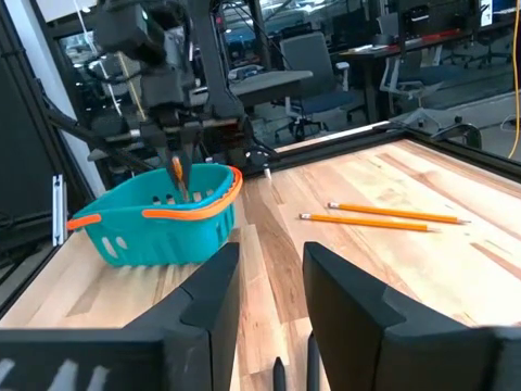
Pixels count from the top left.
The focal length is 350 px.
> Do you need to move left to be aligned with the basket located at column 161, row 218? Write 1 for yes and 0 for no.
1
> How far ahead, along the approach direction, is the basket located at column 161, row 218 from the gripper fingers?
~0.320 metres
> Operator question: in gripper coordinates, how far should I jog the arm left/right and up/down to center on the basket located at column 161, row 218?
0.113 metres to the left; 0.131 metres down
